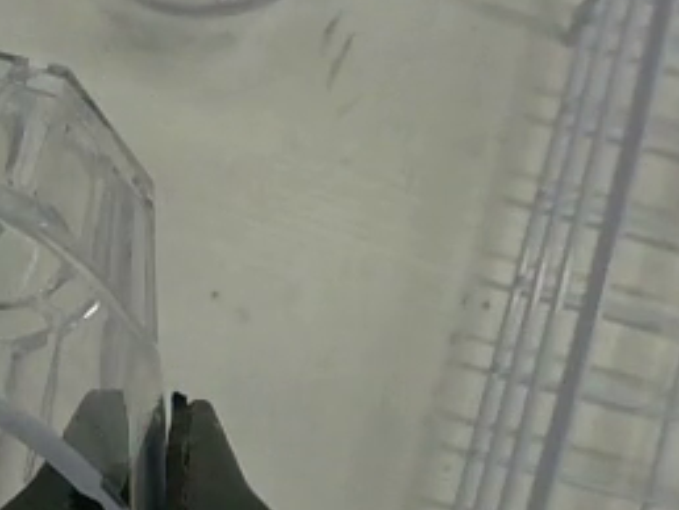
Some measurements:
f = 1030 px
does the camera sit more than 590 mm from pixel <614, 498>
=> No.
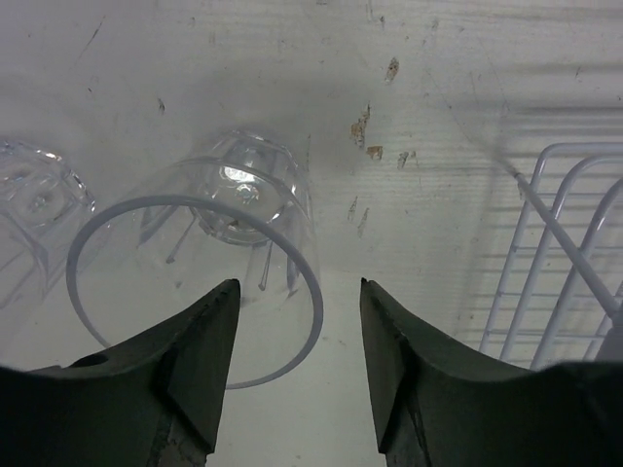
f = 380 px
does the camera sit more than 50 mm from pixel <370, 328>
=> Yes.
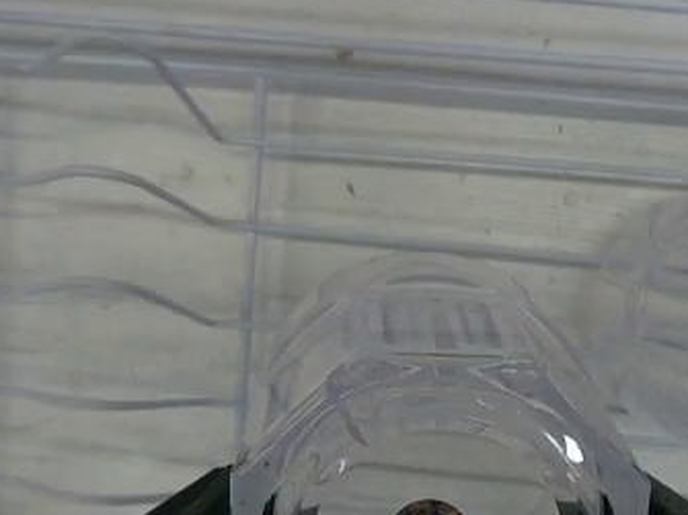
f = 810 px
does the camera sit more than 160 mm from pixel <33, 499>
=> Yes.
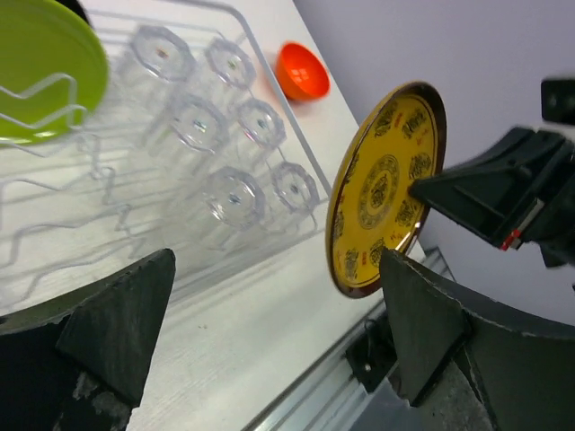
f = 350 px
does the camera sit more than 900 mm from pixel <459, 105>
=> No.
